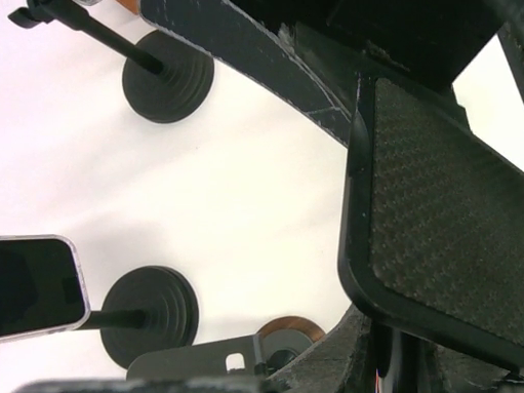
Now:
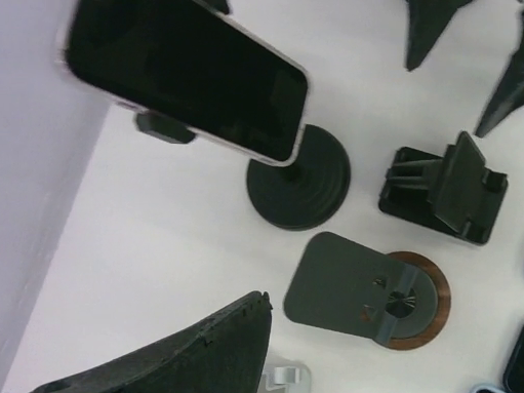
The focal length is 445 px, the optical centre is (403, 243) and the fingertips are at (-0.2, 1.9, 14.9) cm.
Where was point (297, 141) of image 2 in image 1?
[87, 296]
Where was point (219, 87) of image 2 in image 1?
out of view
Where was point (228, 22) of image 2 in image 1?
out of view
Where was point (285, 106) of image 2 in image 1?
[51, 276]
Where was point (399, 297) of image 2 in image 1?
[265, 365]
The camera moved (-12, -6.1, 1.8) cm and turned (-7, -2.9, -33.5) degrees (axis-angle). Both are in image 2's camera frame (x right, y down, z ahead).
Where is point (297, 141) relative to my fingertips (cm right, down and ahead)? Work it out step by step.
Match in image 1: (87, 296)
Lens distortion: small
With the camera's turn undone = (87, 296) rotated by (7, 2.9, 33.5) degrees = (151, 70)
Parallax in x = 151 - 297 = -146 px
Pixels from centre = 151 - 403 = -252 px
Depth = (focal length * move right - pixels from centre * move ahead) / parallax = (445 * (-12) - (-252) * 1.8) / (-146) = (-5340 - (-453.6)) / (-146) = -4886.4 / (-146) = 33.5 cm
Right of the camera = (x - centre x) * depth / focal length = (297 - 403) * 33.5 / 445 = -8.0 cm
Down from the camera = (y - centre y) * depth / focal length = (141 - 243) * 33.5 / 445 = -7.7 cm
From the fingertips = (right, down, depth) - fingertips = (-8.0, -7.7, 33.5) - (-0.2, 1.9, 14.9) = (-7.8, -9.6, 18.6) cm
Would the fingertips close on that exact spot? no
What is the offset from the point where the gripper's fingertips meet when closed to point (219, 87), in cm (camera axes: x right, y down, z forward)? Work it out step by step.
Match in image 1: out of view, so can't triangulate
Depth: about 27.2 cm
Right of the camera = (x - centre x) * depth / focal length = (219 - 403) * 27.2 / 445 = -11.2 cm
Down from the camera = (y - centre y) * depth / focal length = (87 - 243) * 27.2 / 445 = -9.5 cm
From the fingertips = (right, down, depth) - fingertips = (-11.2, -9.5, 27.2) - (-0.2, 1.9, 14.9) = (-11.0, -11.4, 12.3) cm
Would the fingertips close on that exact spot? no
